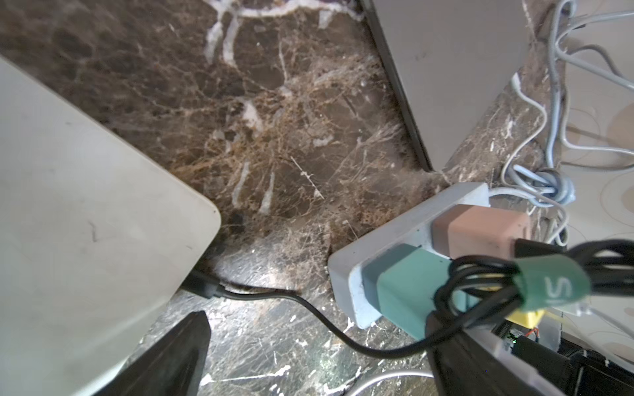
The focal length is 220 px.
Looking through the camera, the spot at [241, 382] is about 13 cm away.
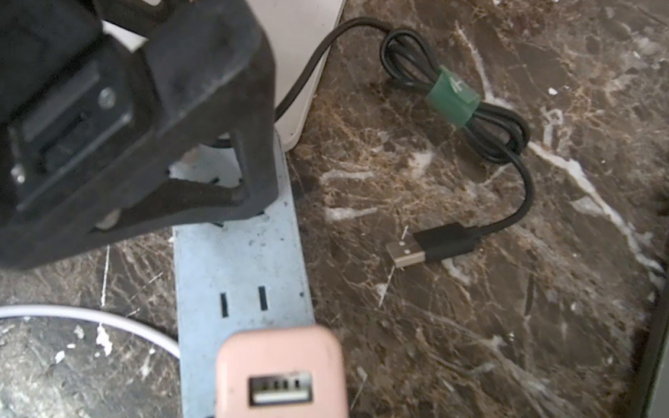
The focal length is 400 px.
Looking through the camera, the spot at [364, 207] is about 18 cm away.
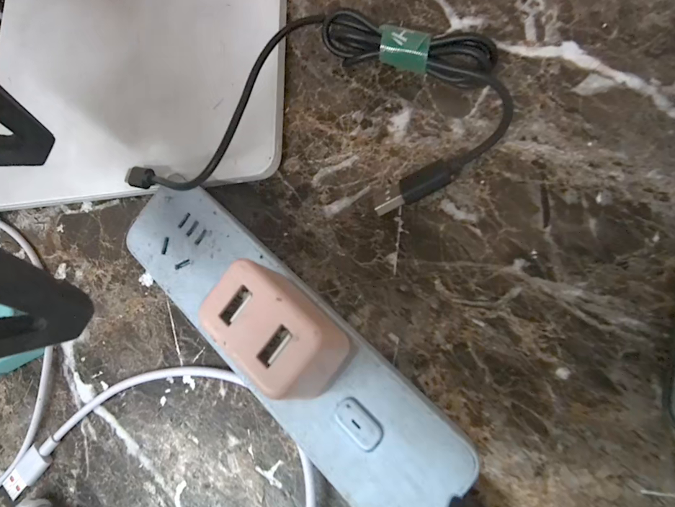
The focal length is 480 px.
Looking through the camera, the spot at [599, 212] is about 20 cm away.
